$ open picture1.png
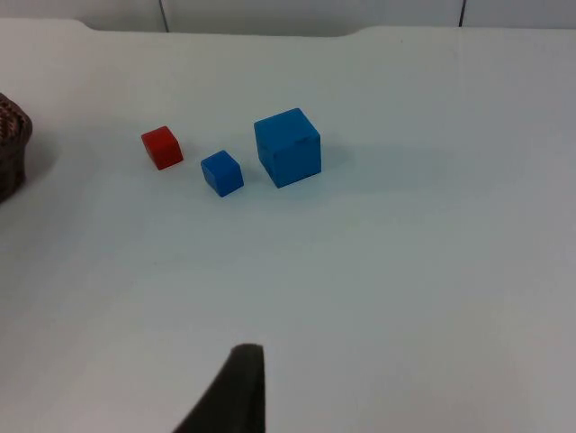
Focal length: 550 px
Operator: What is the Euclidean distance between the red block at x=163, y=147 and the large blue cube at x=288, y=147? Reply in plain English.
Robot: Straight-line distance, the red block at x=163, y=147 to the large blue cube at x=288, y=147: 13.5 centimetres.
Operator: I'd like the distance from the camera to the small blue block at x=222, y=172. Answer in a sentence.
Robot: Relative to the camera, the small blue block at x=222, y=172 sits at a depth of 52.7 centimetres.
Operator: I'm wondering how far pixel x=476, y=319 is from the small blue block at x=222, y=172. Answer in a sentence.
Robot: As the crow flies, the small blue block at x=222, y=172 to pixel x=476, y=319 is 26.2 centimetres.
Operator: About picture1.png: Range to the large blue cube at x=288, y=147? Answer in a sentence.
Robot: The large blue cube at x=288, y=147 sits 51.3 centimetres from the camera.
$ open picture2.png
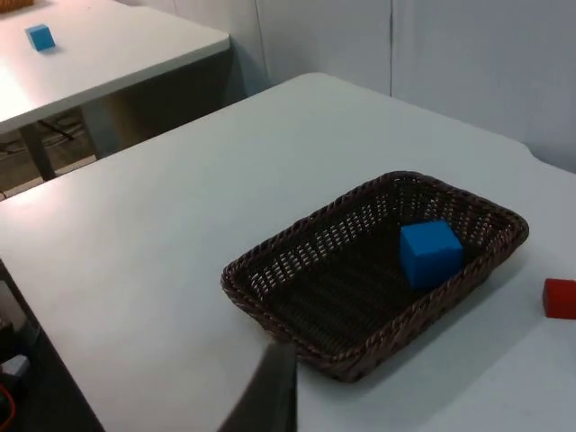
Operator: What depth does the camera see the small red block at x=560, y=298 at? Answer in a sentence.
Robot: Seen from the camera, the small red block at x=560, y=298 lies at a depth of 54.6 centimetres.
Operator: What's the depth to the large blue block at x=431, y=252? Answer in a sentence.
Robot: The estimated depth of the large blue block at x=431, y=252 from the camera is 55.9 centimetres.
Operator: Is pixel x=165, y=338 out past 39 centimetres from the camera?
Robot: yep
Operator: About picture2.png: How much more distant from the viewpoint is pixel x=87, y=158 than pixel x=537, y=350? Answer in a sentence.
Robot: With pixel x=537, y=350 set to zero depth, pixel x=87, y=158 sits at 195.3 centimetres.
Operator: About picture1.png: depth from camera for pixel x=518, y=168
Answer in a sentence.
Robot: By my estimate, pixel x=518, y=168 is 54.1 centimetres from the camera.
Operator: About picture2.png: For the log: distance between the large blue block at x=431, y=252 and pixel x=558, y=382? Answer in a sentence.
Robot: Between the large blue block at x=431, y=252 and pixel x=558, y=382, the distance is 16.2 centimetres.
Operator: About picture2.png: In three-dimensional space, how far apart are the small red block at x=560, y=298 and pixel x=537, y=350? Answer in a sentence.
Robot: As the crow flies, the small red block at x=560, y=298 to pixel x=537, y=350 is 5.8 centimetres.
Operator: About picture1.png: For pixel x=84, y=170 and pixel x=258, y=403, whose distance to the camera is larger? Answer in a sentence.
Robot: Of the pair pixel x=84, y=170 and pixel x=258, y=403, the one farther out is pixel x=84, y=170.
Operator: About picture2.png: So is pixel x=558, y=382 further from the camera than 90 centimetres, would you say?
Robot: nope
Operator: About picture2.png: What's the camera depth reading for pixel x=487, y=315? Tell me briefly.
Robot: The camera is separated from pixel x=487, y=315 by 57.3 centimetres.
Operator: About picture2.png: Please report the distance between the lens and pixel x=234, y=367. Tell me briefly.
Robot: Pixel x=234, y=367 lies at roughly 55.2 centimetres from the camera.
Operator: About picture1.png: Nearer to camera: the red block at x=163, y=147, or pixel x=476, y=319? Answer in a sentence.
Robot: Looking at the red block at x=163, y=147 and pixel x=476, y=319, the camera sits closer to pixel x=476, y=319.
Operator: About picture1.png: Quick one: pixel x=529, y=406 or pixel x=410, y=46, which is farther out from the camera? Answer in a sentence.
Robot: Seen from the camera, of pixel x=410, y=46 and pixel x=529, y=406 the further one is pixel x=410, y=46.
